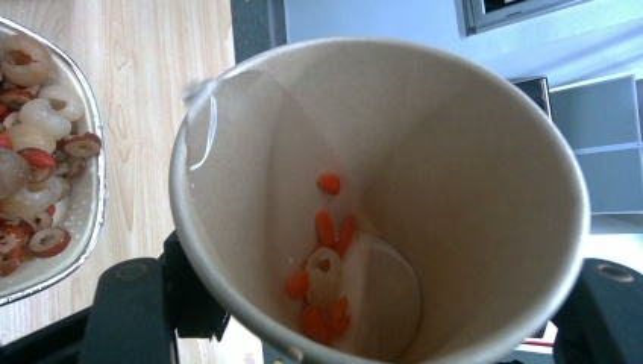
The camera sees pixel (558, 20) at a depth of 3.9 feet.
From the camera, pixel (611, 150) is more distant than pixel (572, 319) by 6.2 feet.
The camera sees pixel (622, 132) at a depth of 6.2 feet.
The Euclidean distance from pixel (138, 149) to pixel (558, 20) measures 4.8 feet.
For pixel (79, 235) versus pixel (138, 149), the deeper object is pixel (138, 149).
The distance from the camera to pixel (613, 112) is 6.2 feet.
